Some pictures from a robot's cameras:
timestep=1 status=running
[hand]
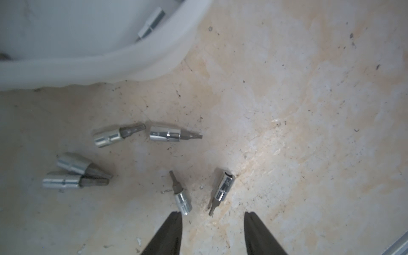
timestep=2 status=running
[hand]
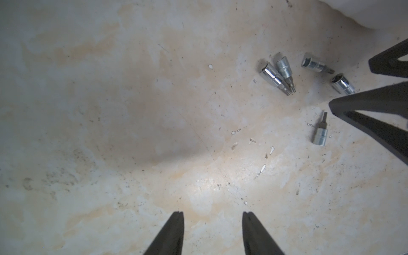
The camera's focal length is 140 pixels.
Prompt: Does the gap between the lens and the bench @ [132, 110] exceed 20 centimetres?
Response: nope

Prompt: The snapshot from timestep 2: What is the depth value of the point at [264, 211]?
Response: Close to 16.9 centimetres.

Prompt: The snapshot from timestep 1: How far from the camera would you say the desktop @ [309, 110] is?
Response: About 12.0 centimetres.

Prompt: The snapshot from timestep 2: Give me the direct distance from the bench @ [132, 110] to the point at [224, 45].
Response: My estimate is 10.3 centimetres.

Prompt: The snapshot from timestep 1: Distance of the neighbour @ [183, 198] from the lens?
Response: 11.2 centimetres.

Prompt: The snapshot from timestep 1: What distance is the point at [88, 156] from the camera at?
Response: 10.5 centimetres, roughly.

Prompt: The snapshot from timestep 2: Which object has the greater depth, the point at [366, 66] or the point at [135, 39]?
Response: Probably the point at [366, 66].

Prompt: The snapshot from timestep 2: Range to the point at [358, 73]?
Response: I'd say 15.1 centimetres.

